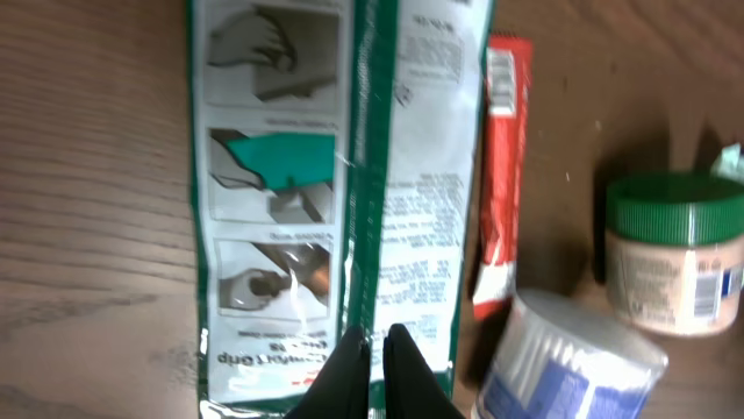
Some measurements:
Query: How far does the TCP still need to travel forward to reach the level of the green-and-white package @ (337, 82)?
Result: 93 mm
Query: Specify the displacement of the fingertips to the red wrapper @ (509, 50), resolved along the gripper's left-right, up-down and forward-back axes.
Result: right 70 mm, up 61 mm, forward 141 mm
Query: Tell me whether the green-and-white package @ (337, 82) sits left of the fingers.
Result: yes
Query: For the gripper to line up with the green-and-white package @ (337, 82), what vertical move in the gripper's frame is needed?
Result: up 51 mm
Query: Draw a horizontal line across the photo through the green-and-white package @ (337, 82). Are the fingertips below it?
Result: yes
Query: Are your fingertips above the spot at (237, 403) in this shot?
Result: yes
